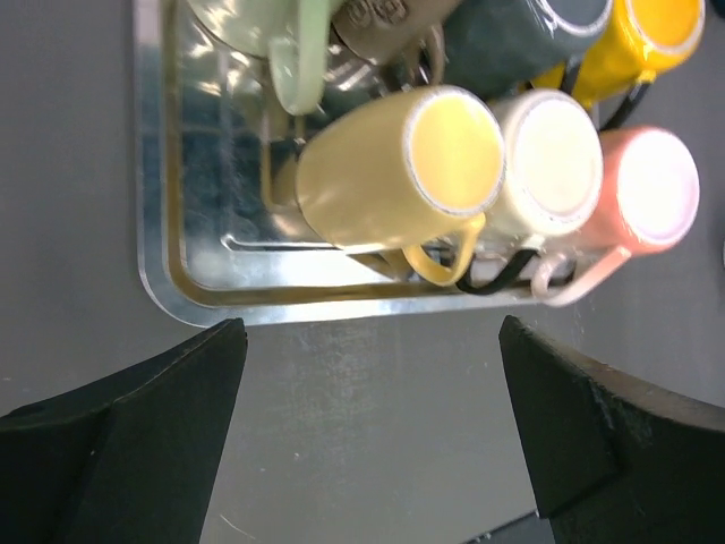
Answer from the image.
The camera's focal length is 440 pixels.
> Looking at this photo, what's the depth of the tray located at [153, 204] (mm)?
222mm
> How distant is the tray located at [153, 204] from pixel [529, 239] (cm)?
20.1cm
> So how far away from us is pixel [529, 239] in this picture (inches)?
9.7in
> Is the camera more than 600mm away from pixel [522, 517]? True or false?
false
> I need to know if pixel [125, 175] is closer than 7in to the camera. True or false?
false
